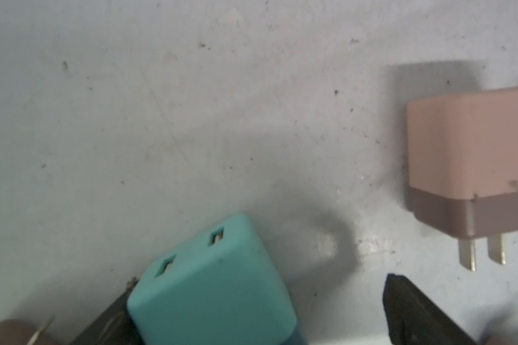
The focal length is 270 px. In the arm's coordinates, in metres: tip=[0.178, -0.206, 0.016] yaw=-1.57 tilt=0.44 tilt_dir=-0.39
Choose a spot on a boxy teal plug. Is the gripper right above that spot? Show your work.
Boxy teal plug: pixel (215, 304)
Going straight down, the gripper lands at: (261, 286)
Gap right in the picture ≈ -0.016 m
Gap up in the picture ≈ 0.010 m, after correcting for the viewing angle (in raw pixels, the point is below the landing spot)
Picture right, in the arm's axes = (cos(yaw), sin(yaw)) = (cos(-1.57), sin(-1.57)) = (0.001, -1.000)
Picture up, in the arm's axes = (-sin(yaw), cos(yaw)) = (1.000, 0.001)
Move = gap right × picture right + gap up × picture up = -0.016 × (0.001, -1.000) + 0.010 × (1.000, 0.001) = (0.010, 0.016) m
Goal = tip + move = (0.178, -0.206) + (0.010, 0.016) = (0.188, -0.190) m
Distance to move = √(0.010² + 0.016²) = 0.019 m
Lined up (within 0.02 m)? 0.019 < 0.02, so yes
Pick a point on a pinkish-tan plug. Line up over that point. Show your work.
Pinkish-tan plug: pixel (478, 152)
Going straight down, the gripper lands at: (261, 286)
Gap right in the picture ≈ 0.066 m
Gap up in the picture ≈ 0.046 m
Picture right, in the arm's axes = (cos(yaw), sin(yaw)) = (cos(-1.57), sin(-1.57)) = (0.001, -1.000)
Picture up, in the arm's axes = (-sin(yaw), cos(yaw)) = (1.000, 0.001)
Move = gap right × picture right + gap up × picture up = 0.066 × (0.001, -1.000) + 0.046 × (1.000, 0.001) = (0.046, -0.066) m
Goal = tip + move = (0.178, -0.206) + (0.046, -0.066) = (0.224, -0.272) m
Distance to move = √(0.046² + (-0.066)²) = 0.080 m
Lined up before moving (within 0.02 m)? 0.080 ≥ 0.02, so no
